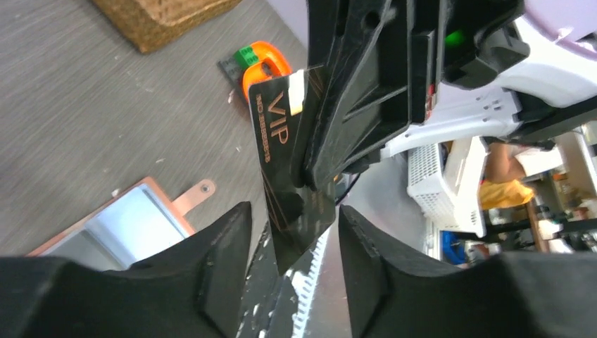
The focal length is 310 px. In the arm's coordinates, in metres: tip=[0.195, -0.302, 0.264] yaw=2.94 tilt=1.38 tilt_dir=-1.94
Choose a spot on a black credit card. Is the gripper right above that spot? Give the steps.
Black credit card: at (276, 137)
Going straight down, the gripper lands at: (291, 207)
Error right in the picture ~ -0.031 m
Error up in the picture ~ 0.016 m
Picture right, in the arm's axes = (cos(yaw), sin(yaw)) = (cos(2.94), sin(2.94)) = (-0.980, 0.200)
Picture up, in the arm's axes = (-sin(yaw), cos(yaw)) = (-0.200, -0.980)
Move = error right * picture right + error up * picture up = -0.031 * (-0.980, 0.200) + 0.016 * (-0.200, -0.980) = (0.027, -0.022) m
New position = tip + move = (0.195, -0.302) + (0.027, -0.022) = (0.222, -0.324) m
Distance to move = sqrt(0.027**2 + (-0.022)**2) = 0.035 m
Lined up (within 0.02 m)? 0.035 >= 0.02, so no
